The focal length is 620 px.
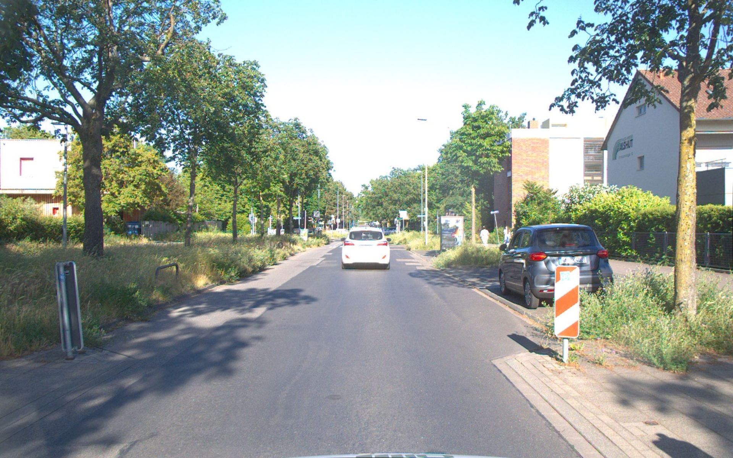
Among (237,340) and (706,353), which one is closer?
(706,353)

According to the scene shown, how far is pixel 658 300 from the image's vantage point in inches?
361

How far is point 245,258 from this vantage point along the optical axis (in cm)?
2094

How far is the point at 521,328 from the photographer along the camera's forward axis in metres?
9.65

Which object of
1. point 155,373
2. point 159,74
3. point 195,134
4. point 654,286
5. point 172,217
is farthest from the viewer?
point 172,217

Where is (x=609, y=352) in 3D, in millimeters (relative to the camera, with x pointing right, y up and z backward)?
(2651, -1359, -6884)

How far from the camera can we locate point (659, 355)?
6.84 meters

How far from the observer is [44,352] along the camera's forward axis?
7616mm

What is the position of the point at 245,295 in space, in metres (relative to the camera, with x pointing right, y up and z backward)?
(-2.94, -1.56, -14.26)

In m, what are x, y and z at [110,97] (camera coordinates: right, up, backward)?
(-6.87, 3.19, -16.17)

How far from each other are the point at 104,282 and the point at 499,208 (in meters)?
56.2

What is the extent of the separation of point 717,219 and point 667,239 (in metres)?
2.86

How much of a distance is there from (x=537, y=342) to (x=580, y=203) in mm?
22468

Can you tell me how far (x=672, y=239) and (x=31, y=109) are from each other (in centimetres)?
1948

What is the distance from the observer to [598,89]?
1211cm

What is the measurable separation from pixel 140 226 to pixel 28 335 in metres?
41.4

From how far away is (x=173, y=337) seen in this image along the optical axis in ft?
29.5

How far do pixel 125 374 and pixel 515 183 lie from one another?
54304mm

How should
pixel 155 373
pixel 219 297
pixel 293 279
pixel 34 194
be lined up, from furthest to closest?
pixel 34 194 > pixel 293 279 > pixel 219 297 > pixel 155 373

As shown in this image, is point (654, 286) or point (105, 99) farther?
point (105, 99)

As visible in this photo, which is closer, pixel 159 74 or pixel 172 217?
pixel 159 74

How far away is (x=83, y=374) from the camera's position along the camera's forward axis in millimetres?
6650

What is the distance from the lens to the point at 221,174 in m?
31.8
